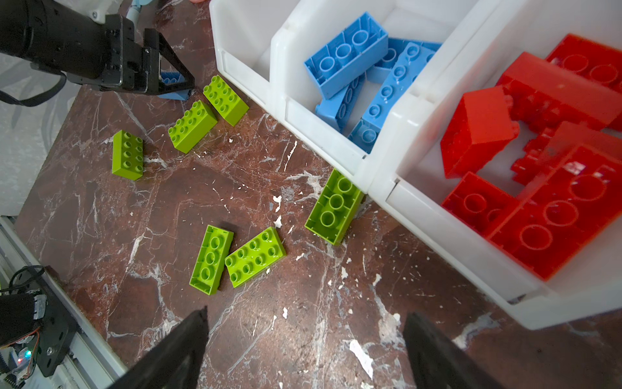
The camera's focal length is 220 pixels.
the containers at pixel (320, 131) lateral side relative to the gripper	right
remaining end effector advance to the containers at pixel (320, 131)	132 millimeters
